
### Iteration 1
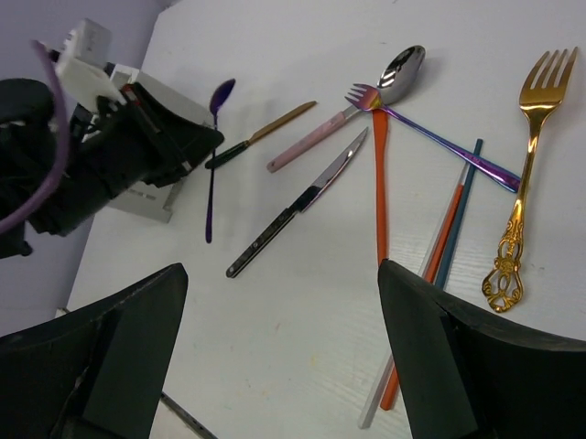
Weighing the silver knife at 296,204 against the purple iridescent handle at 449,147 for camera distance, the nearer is the purple iridescent handle.
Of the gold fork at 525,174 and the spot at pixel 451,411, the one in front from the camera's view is the spot at pixel 451,411.
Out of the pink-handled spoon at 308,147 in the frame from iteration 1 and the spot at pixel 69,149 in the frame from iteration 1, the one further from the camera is the pink-handled spoon at 308,147 in the frame from iteration 1.

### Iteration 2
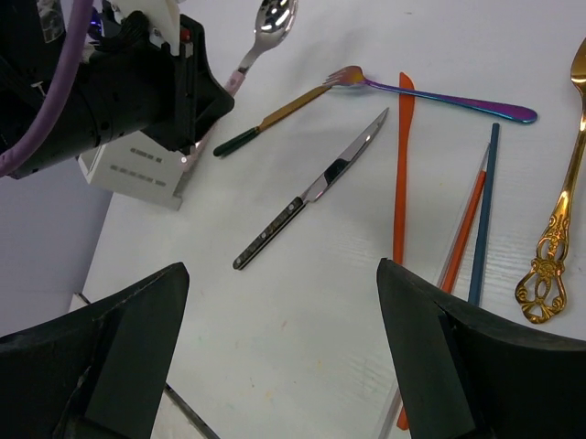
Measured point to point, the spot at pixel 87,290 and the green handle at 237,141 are 50.6 cm apart.
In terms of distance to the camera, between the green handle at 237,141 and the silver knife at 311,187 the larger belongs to the green handle.
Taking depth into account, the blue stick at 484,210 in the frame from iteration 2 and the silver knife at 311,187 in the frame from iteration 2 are 16.4 cm apart.

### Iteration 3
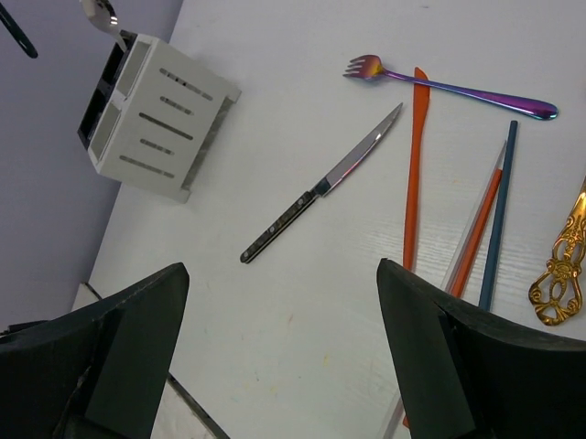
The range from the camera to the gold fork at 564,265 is 20.4 cm.
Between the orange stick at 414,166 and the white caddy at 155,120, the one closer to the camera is the orange stick.
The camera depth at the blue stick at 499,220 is 23.7 cm.
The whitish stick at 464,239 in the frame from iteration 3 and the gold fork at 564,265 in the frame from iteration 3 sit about 6.0 cm from each other.
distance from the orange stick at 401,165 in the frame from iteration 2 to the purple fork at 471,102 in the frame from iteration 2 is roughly 6.8 cm
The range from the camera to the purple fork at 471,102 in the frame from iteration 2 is 26.8 cm.
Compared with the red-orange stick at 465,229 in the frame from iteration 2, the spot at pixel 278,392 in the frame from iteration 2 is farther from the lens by 8.1 cm.
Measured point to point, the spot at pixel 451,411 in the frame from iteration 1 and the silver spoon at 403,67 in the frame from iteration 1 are 30.9 cm apart.
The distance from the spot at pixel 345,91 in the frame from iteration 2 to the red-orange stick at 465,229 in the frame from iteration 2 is 19.3 cm.
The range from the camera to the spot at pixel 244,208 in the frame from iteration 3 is 44.0 cm.
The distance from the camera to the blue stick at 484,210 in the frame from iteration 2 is 24.4 cm.
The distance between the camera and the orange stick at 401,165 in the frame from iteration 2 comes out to 29.8 cm.
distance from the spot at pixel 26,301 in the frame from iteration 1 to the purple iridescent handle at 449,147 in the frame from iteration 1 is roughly 83.3 cm
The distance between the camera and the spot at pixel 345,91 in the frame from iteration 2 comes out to 36.7 cm.
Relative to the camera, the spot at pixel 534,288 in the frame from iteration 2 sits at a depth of 21.4 cm.
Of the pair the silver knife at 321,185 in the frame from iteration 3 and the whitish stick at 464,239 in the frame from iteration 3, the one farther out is the silver knife.
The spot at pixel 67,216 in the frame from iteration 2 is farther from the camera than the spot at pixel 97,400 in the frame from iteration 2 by 66.9 cm.
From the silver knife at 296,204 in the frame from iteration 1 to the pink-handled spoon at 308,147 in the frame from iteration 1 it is 6.7 cm.
